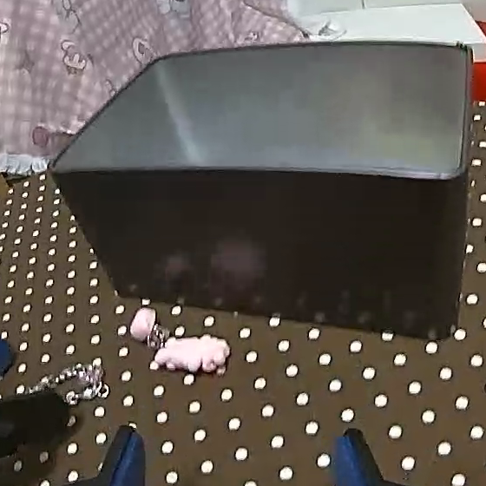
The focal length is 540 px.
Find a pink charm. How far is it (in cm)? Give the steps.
Position in the image: (196, 355)
Opposite edges: (156, 354), (229, 354)
Size in pixels = 229 - 156 = 73 px
Real size ≈ 2.7 cm
Distance from the camera = focal length × real size / size in pixels = 540 × 2.7 / 73 = 20.0 cm
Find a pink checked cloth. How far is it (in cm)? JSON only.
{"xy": [3, 42], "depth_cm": 63.0}
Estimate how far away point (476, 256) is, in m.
0.196
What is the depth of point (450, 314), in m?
0.168
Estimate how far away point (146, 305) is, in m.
0.222
